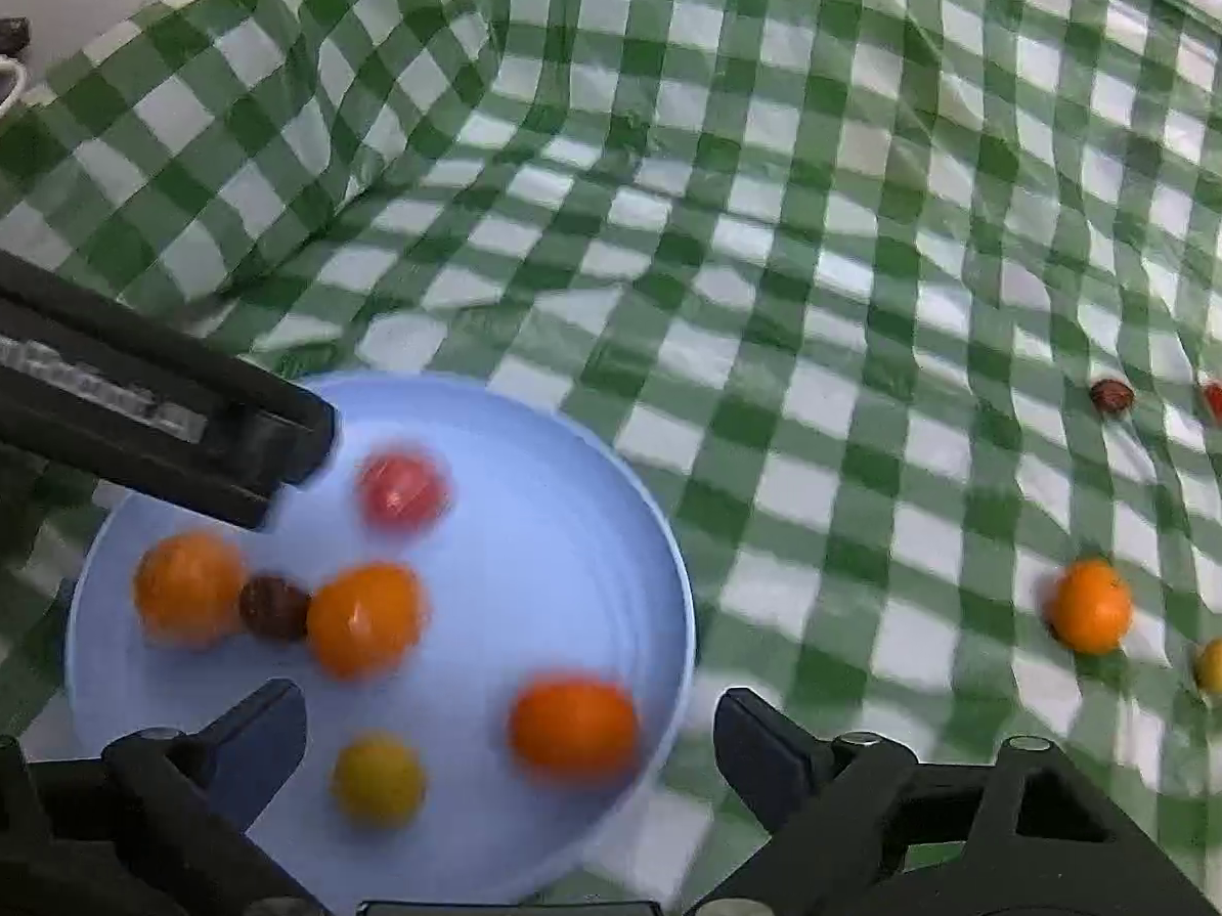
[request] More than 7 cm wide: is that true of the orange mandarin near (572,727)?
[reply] no
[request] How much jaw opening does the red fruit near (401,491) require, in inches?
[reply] The red fruit near (401,491): about 1.4 in.
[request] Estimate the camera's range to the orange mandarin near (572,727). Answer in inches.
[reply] 8.1 in or so.
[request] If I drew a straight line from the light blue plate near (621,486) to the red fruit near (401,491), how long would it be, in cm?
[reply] About 7.7 cm.
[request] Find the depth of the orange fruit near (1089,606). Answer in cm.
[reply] About 24.2 cm from the camera.
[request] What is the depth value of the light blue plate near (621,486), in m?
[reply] It's 0.267 m away.
